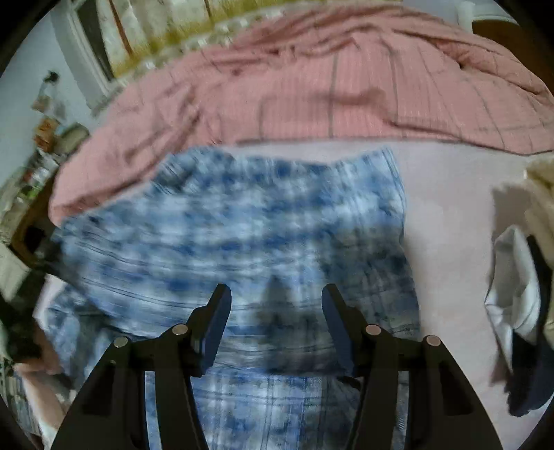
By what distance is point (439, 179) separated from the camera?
8.06 inches

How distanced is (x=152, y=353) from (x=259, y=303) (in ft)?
0.422

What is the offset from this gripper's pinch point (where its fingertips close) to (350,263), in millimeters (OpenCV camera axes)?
(62, -11, 44)

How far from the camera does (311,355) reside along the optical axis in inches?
5.69

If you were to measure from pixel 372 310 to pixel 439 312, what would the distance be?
67 millimetres

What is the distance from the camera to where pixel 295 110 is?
295mm

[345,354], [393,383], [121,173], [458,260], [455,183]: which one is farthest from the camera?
[121,173]

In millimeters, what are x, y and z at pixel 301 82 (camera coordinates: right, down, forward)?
(39, -237, 272)

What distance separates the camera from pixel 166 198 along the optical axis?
328 mm

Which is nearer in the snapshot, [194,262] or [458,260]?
[458,260]

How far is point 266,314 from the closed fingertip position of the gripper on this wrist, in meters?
0.062

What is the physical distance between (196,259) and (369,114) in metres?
0.323

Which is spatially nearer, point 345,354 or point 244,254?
point 345,354

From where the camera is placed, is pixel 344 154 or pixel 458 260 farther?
pixel 344 154

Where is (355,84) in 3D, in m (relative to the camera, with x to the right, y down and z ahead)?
(0.118, -0.222, 0.245)

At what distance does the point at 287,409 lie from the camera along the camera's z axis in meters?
0.123

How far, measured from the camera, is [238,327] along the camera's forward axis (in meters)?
0.179

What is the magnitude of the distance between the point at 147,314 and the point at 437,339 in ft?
0.864

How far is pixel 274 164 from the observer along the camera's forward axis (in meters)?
0.280

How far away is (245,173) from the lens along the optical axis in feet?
0.952

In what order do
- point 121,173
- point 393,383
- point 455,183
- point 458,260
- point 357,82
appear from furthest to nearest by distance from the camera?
point 121,173, point 357,82, point 455,183, point 458,260, point 393,383

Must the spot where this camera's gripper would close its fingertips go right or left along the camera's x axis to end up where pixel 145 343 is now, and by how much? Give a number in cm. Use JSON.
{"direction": "left", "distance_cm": 5.6}

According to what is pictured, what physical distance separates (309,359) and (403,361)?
0.315 feet

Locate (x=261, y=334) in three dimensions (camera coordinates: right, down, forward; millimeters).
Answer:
(-13, 87, 170)

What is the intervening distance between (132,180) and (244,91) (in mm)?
339

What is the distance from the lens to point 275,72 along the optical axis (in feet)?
0.977

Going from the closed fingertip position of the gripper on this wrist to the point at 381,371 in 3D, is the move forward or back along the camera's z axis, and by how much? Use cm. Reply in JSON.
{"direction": "back", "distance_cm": 7.6}
